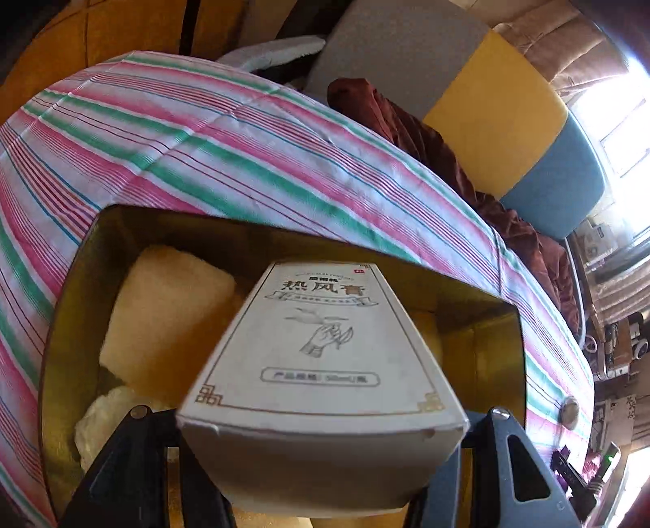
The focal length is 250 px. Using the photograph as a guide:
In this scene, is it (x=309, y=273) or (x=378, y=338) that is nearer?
(x=378, y=338)

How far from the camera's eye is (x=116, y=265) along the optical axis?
101 mm

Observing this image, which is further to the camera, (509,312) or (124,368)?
(509,312)

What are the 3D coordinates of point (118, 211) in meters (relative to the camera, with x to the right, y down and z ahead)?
(-0.093, -0.033, 0.084)

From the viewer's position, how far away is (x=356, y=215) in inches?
7.50

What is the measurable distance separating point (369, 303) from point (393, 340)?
0.02 meters

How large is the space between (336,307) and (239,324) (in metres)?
0.03

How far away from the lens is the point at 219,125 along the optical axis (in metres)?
0.18

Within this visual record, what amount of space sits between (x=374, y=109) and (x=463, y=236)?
0.677ft

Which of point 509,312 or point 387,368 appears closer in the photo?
point 387,368

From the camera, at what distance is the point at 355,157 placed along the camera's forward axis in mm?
220

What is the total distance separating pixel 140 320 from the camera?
0.08 meters

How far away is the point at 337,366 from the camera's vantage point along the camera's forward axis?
6.0 centimetres

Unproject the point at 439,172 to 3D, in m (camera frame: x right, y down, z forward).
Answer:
(0.180, -0.167, 0.318)

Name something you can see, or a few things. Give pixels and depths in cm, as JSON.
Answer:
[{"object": "grey cardboard box", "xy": [321, 366], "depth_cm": 6.0}, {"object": "yellow sponge", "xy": [163, 321], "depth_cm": 8.8}, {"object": "golden metal tin", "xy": [479, 358], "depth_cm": 16.9}]

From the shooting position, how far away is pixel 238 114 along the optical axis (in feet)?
0.64

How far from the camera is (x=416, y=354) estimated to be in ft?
0.21

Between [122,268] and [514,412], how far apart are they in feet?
0.89
